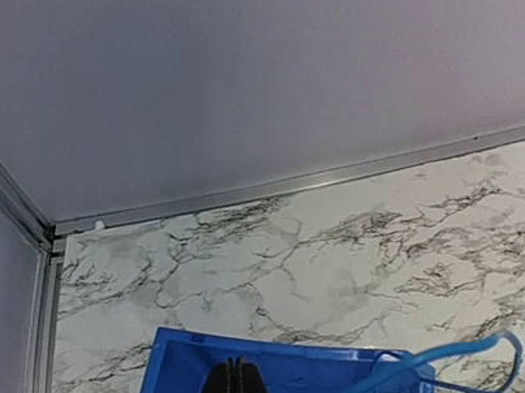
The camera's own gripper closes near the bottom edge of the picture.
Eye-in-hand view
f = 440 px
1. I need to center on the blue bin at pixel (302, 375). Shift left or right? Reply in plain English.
Going by the photo, right.
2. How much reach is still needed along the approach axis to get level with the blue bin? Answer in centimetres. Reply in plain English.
17.6 cm or so.
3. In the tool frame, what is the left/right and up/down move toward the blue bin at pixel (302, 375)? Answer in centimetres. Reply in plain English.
Shift 6.2 cm to the right and 23.7 cm down.
